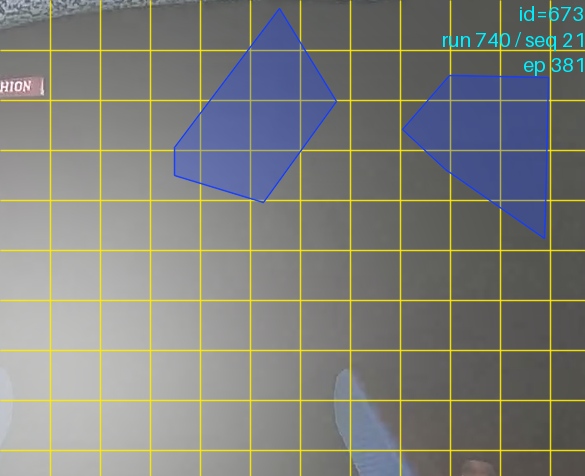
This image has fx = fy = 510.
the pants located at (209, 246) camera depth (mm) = 101
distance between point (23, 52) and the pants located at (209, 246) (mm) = 72
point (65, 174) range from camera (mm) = 104
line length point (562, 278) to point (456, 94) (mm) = 47
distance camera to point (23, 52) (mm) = 112
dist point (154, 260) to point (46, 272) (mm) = 23
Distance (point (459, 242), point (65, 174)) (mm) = 86
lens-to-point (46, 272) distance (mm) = 97
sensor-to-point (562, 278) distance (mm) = 103
